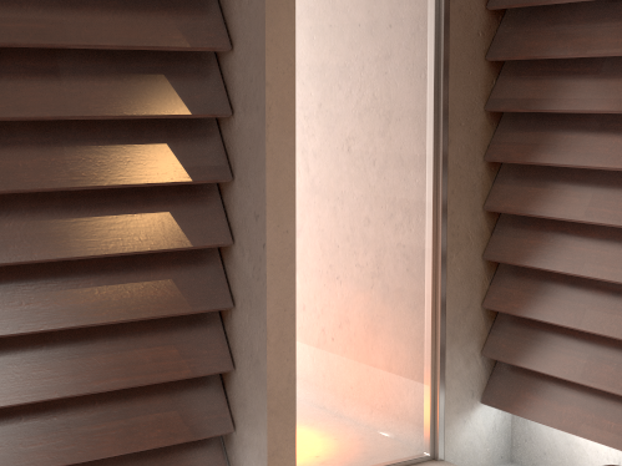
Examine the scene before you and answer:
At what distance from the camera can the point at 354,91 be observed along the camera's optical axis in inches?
153

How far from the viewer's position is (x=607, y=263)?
3.78 meters

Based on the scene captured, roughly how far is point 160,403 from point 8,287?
1.93 feet

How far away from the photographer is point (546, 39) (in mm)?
3939

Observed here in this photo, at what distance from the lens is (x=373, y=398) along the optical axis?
13.4 ft

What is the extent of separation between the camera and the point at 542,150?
3.98 metres

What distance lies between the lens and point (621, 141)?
372cm

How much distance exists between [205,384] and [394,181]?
1.13m

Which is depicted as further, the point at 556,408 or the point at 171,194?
the point at 556,408

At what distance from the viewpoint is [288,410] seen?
321cm

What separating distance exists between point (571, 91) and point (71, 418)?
2.03 meters

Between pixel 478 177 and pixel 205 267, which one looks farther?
pixel 478 177

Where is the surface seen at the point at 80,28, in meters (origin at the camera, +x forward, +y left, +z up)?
(2.94, 0.62, 0.55)

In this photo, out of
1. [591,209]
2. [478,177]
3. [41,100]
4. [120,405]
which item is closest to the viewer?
[41,100]

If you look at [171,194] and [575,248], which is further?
[575,248]

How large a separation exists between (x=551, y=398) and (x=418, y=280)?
2.11 ft

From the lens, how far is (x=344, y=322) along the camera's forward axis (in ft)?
13.0

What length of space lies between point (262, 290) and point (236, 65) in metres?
0.65

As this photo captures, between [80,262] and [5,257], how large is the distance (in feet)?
0.85

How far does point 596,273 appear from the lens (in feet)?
12.5

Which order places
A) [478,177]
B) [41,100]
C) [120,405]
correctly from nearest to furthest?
[41,100] < [120,405] < [478,177]

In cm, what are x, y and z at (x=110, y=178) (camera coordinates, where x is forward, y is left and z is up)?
(301, 55, 15)

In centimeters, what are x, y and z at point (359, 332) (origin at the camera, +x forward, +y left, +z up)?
(400, -17, -36)
